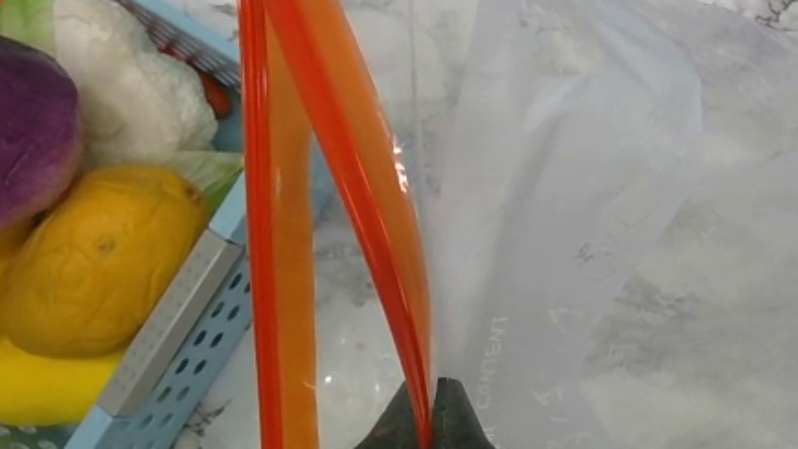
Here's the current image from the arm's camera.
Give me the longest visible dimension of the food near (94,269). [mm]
Around 84 mm long.
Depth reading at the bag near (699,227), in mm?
Depth: 320 mm.
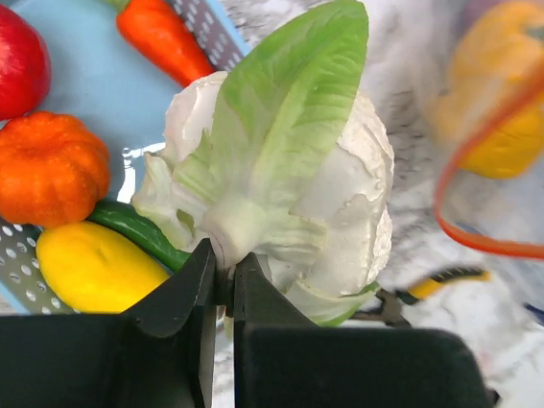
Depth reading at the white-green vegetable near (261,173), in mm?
Depth: 125 mm.
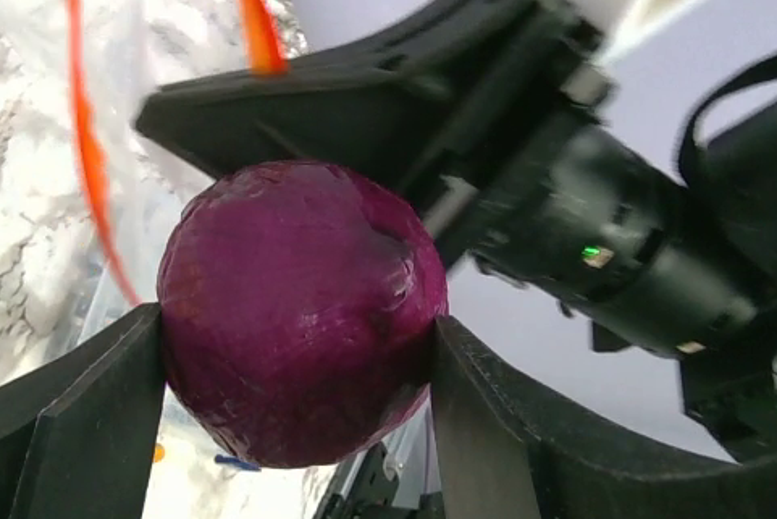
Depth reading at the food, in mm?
Depth: 127 mm.
